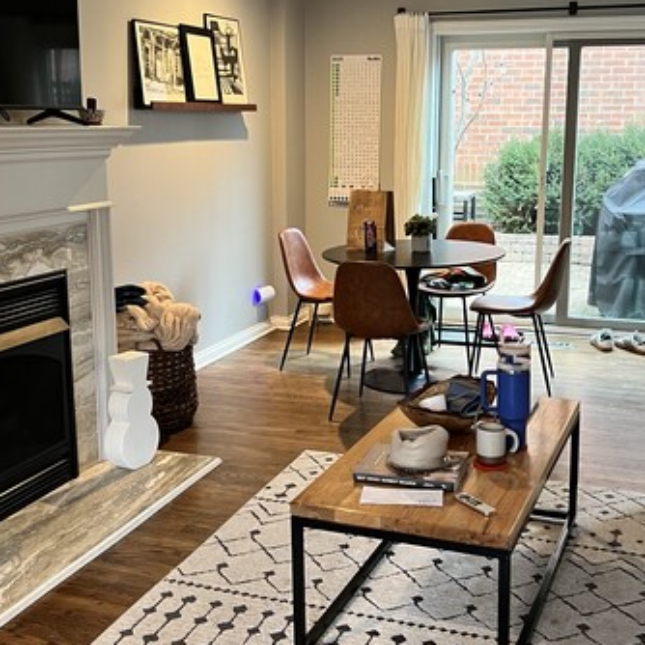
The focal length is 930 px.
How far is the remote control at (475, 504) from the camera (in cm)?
233.0
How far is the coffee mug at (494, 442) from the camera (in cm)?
261.3
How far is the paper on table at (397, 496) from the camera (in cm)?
238.1
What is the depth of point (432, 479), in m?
2.457
